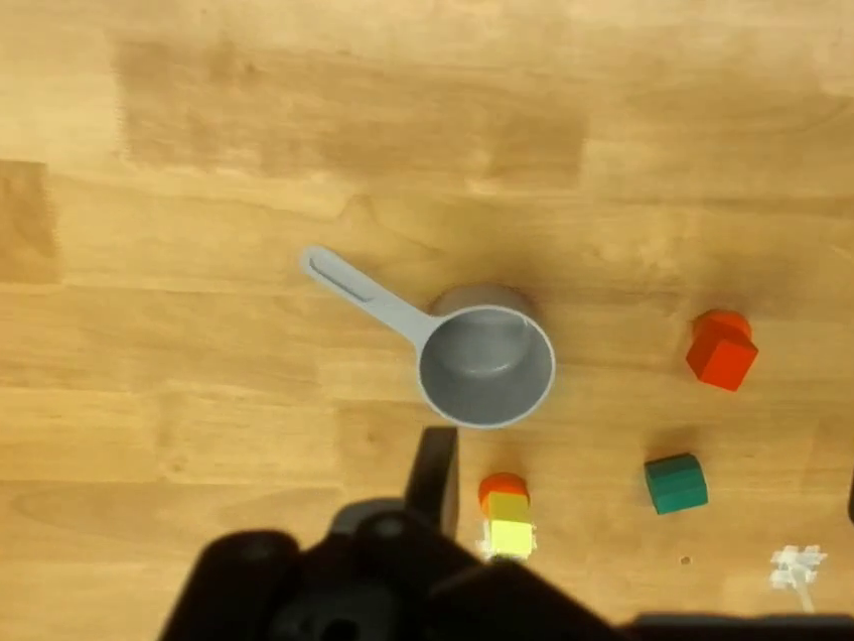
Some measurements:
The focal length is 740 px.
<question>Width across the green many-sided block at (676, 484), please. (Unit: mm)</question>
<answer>43 millimetres.</answer>
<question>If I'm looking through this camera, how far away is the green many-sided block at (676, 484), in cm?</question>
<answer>54.6 centimetres.</answer>
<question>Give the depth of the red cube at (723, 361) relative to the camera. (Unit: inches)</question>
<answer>18.6 inches.</answer>
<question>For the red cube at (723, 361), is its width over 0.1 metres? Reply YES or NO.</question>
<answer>NO.</answer>
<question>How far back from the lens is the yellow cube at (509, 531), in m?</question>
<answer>0.520 metres.</answer>
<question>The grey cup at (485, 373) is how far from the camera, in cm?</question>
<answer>51.9 centimetres.</answer>
